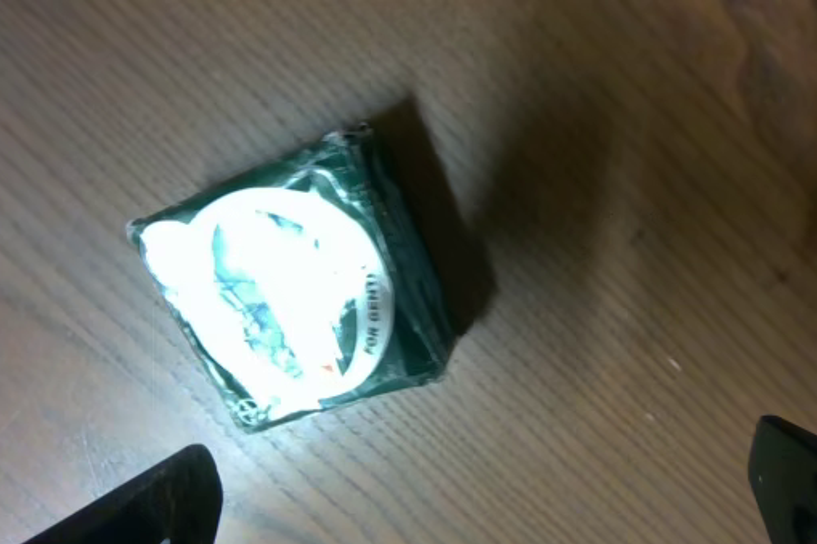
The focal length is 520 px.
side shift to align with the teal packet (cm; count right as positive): -4
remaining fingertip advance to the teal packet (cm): 3
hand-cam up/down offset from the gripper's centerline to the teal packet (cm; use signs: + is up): 3
